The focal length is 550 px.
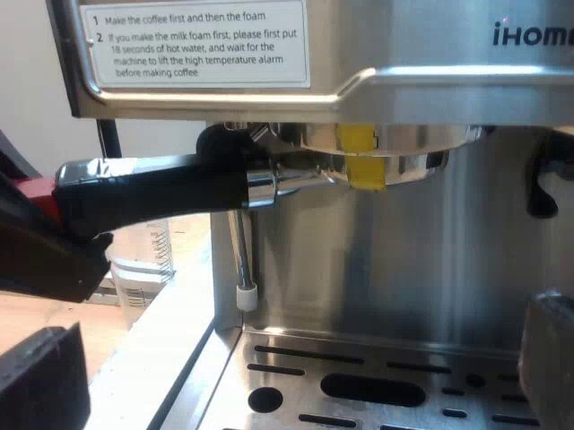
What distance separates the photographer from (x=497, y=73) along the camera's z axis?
6.01 inches

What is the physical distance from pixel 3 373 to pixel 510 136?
24.8 centimetres

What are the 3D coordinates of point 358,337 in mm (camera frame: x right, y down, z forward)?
(39, 69, 335)

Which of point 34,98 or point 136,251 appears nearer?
point 136,251

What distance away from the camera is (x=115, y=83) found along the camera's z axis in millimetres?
177

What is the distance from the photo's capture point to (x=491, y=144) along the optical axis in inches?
10.72

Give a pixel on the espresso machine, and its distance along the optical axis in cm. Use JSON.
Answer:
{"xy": [430, 90], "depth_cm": 15.8}

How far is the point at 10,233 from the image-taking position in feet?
0.645

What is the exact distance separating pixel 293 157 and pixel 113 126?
2.415ft

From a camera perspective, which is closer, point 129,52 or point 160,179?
point 129,52

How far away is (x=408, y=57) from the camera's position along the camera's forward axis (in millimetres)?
155

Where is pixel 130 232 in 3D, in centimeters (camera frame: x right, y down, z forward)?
(-11.5, 0.5, 38.4)

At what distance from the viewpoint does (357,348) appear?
0.329m

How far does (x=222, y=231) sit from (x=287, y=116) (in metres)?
0.165

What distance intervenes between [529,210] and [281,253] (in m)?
0.147

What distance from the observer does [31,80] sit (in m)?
1.139

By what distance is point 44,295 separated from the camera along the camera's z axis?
21.4 cm

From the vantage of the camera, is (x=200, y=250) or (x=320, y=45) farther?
(x=200, y=250)
